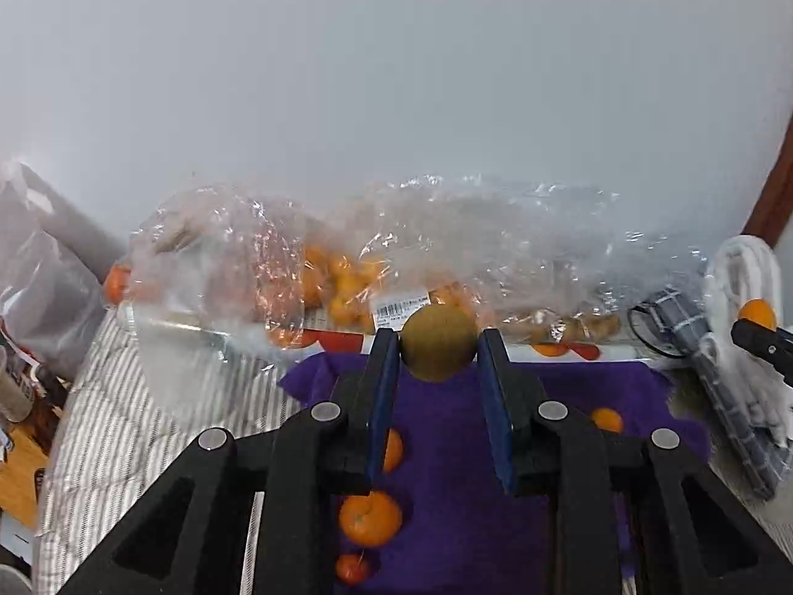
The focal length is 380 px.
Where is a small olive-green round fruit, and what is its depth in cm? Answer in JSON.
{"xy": [439, 343], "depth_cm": 12.0}
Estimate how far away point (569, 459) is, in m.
0.06
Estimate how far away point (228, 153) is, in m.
0.34
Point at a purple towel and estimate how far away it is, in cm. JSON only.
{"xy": [456, 524], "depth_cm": 21.9}
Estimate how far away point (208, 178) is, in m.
0.35
